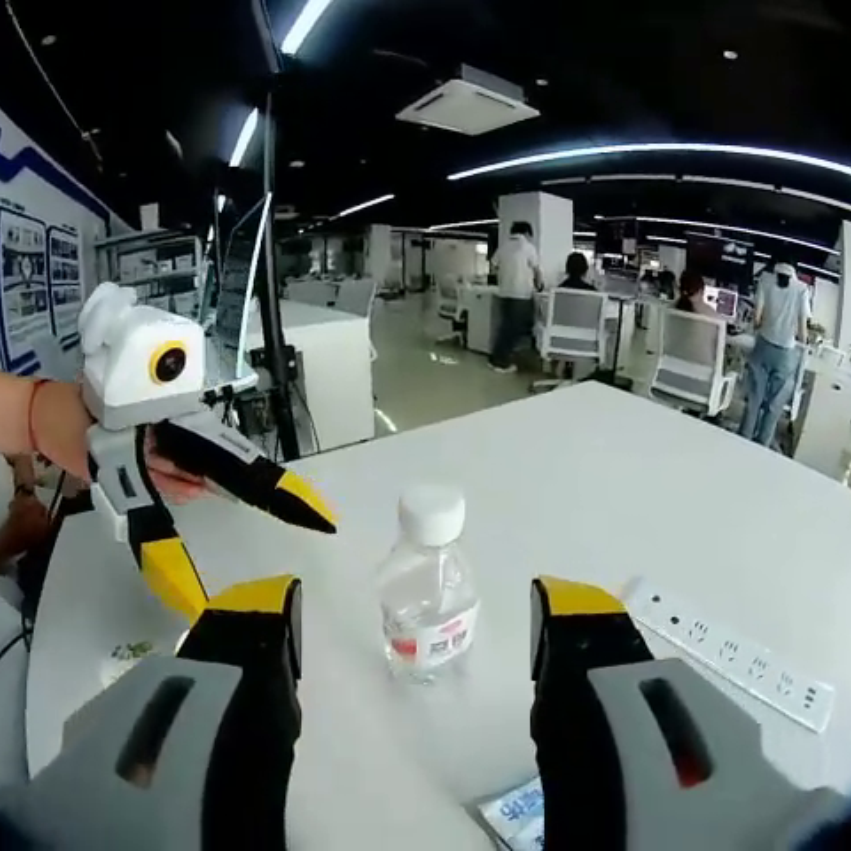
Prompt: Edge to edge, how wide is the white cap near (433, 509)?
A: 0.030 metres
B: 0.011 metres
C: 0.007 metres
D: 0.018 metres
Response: A

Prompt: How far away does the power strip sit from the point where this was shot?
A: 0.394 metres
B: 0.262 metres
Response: B

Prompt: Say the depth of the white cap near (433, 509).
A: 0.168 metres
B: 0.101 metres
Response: A

